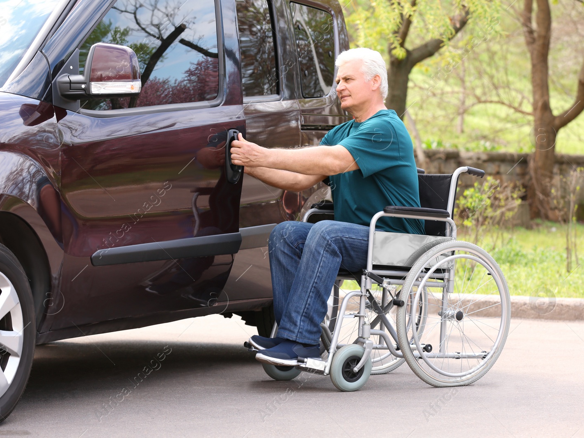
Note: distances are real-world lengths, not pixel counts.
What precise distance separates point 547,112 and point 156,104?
2642 centimetres

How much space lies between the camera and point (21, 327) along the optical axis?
6.58 metres

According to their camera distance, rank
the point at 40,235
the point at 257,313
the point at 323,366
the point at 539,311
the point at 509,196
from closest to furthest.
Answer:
the point at 40,235, the point at 323,366, the point at 257,313, the point at 539,311, the point at 509,196

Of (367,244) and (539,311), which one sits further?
(539,311)

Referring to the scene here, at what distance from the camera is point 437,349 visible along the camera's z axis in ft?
29.1

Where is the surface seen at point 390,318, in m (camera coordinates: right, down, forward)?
(0.81, 0.82, 13.68)

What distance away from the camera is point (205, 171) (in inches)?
318

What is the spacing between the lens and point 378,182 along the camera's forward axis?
850 cm

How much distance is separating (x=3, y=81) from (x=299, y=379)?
301 centimetres

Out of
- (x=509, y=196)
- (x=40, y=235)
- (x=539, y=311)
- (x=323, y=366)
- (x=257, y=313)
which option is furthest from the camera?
(x=509, y=196)

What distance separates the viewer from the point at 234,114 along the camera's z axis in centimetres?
857

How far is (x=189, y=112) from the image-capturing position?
8072mm

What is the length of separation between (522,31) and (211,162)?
31.2 metres

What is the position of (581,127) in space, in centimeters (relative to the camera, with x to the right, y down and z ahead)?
(1115, -352, 6422)

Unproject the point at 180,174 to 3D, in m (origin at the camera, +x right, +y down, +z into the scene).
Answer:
(-0.52, -0.21, 7.82)

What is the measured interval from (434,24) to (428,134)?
25.8 m

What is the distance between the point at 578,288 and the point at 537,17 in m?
16.5

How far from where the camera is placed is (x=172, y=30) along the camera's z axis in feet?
27.0

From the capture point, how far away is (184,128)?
7927mm

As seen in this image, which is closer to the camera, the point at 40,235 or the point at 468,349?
the point at 40,235

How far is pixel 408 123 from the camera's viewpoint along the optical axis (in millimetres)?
41617

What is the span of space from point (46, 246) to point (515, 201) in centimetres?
1498

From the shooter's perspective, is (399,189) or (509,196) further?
(509,196)
